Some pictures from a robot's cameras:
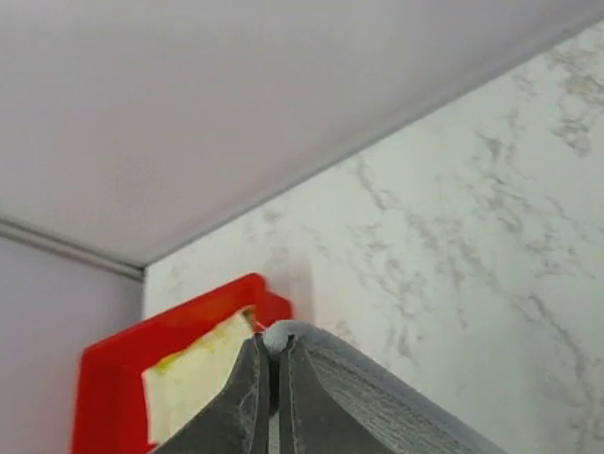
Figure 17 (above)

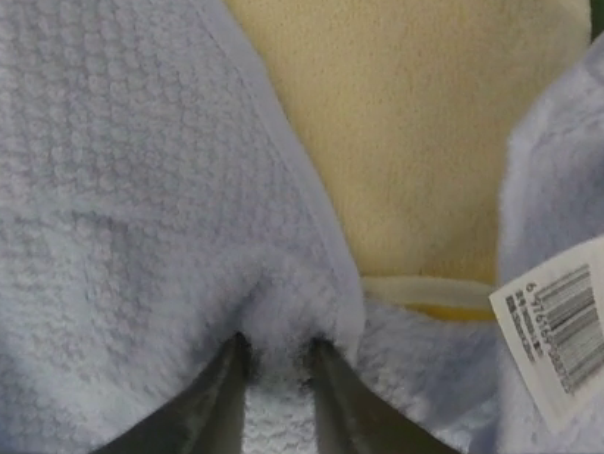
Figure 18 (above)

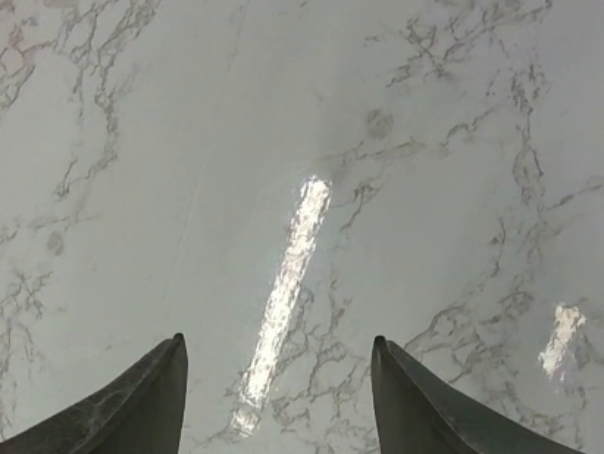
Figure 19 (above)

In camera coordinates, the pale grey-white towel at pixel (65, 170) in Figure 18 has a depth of 13.2 centimeters.
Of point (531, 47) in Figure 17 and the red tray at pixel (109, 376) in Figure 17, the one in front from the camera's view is point (531, 47) in Figure 17.
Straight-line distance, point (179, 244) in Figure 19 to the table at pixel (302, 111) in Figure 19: 9.1 centimeters.
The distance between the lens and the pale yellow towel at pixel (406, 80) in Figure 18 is 13.4 centimeters.
